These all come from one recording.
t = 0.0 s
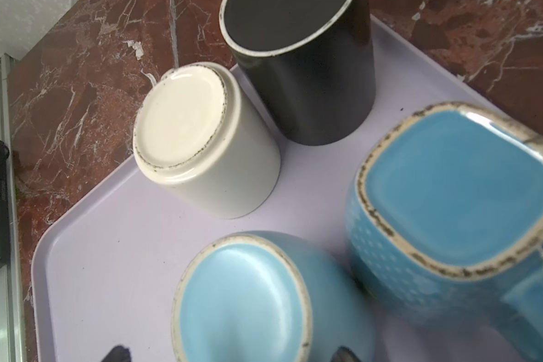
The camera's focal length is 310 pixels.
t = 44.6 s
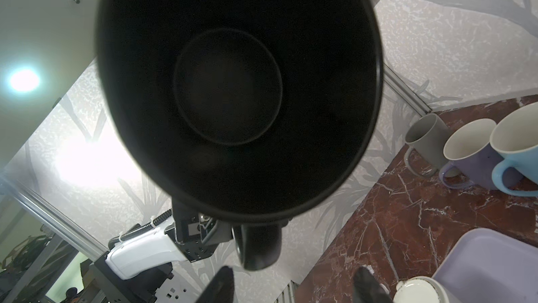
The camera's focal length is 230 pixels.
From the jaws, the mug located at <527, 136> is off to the right as seen in the photo.
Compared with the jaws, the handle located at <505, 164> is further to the right in the image.
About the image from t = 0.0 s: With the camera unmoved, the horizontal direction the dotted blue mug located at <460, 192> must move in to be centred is left.
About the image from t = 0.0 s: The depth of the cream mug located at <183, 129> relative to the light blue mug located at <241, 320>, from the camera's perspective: farther.
